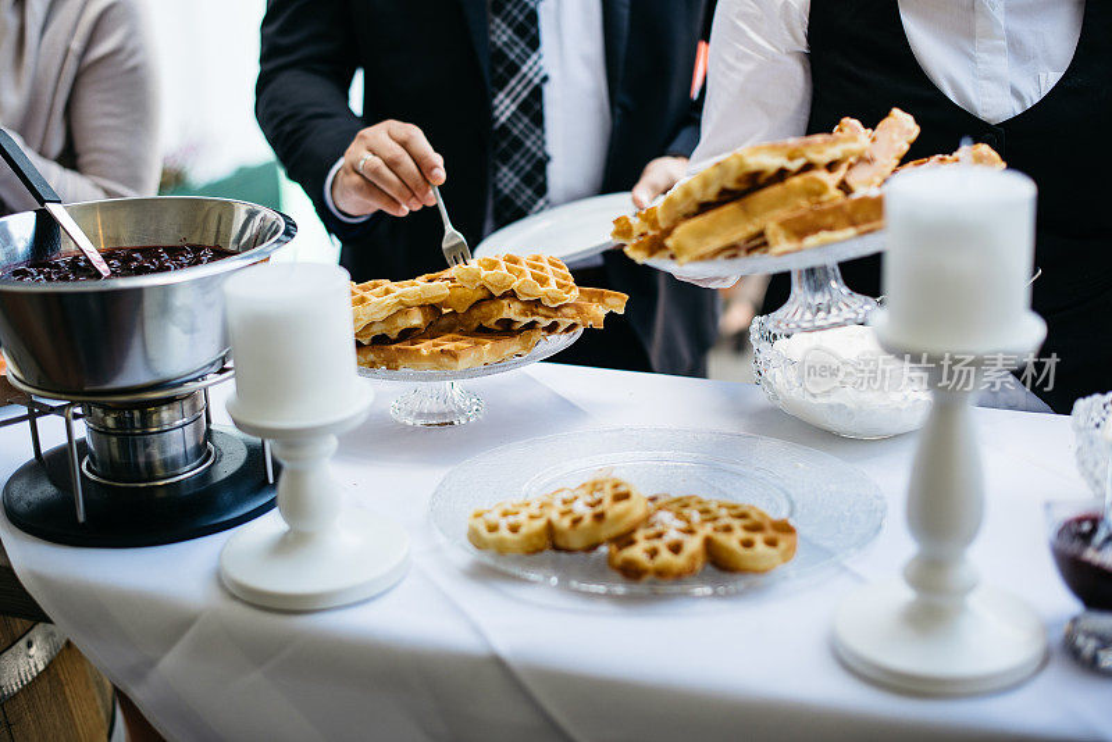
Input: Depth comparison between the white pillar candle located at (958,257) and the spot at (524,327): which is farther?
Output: spot at (524,327)
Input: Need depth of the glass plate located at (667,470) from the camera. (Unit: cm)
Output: 113.5
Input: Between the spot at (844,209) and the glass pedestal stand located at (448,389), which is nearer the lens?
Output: spot at (844,209)
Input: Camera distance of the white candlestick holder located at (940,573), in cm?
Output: 90.5
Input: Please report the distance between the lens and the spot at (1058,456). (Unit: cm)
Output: 115.6
